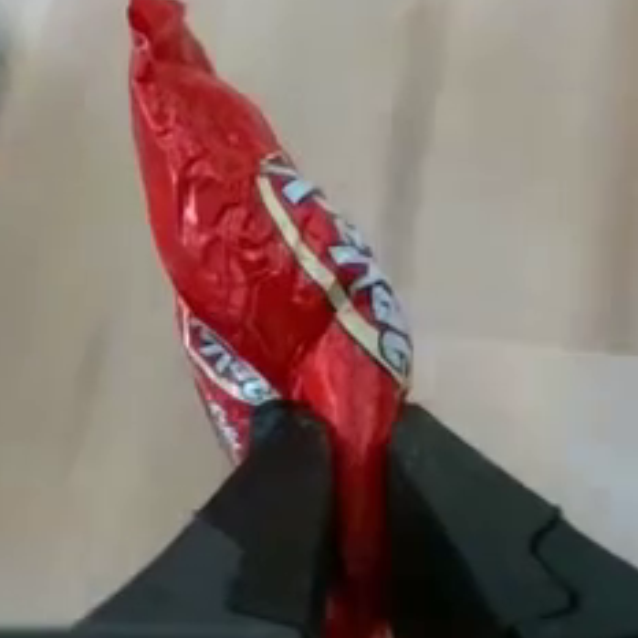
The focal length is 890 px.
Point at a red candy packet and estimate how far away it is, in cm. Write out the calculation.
Pixel: (288, 305)
Opposite edges: (192, 362), (387, 281)
Size in pixels = sqrt((387 - 192)^2 + (362 - 281)^2) = 211 px
True size ≈ 2.6 cm
Depth = focal length * true size / size in pixels = 890 * 2.6 / 211 = 11.0 cm
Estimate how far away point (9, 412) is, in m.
0.17
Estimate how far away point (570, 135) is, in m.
0.16
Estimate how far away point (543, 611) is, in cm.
6.0
